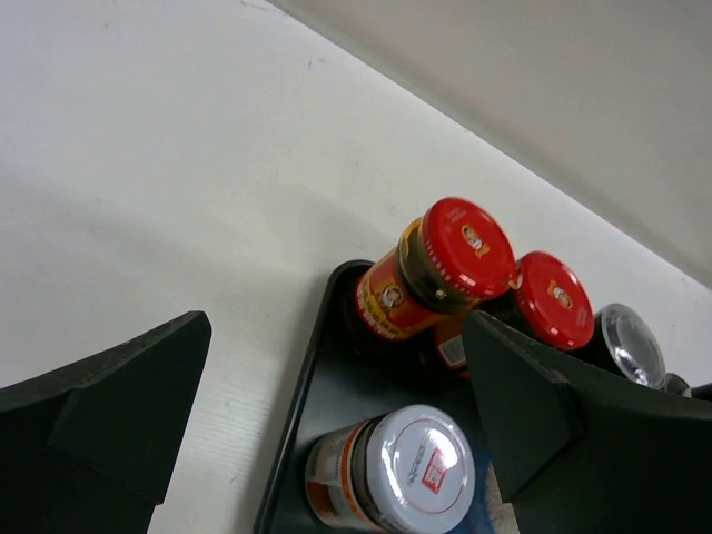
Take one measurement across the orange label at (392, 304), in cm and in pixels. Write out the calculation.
True size ≈ 5.2 cm
Endpoints: (369, 270), (412, 334)
Size in the image = √((412 − 369)² + (334 − 270)²) = 77 px
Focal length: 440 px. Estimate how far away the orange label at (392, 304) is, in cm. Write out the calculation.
Depth = focal length × true size ÷ size in the image = 440 × 5.2 ÷ 77 = 29.7 cm
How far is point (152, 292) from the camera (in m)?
0.288
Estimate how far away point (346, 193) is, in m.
0.418
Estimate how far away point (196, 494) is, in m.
0.248
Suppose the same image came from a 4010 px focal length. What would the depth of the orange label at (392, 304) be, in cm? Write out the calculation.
Depth = focal length × true size ÷ size in the image = 4010 × 5.2 ÷ 77 = 270.8 cm
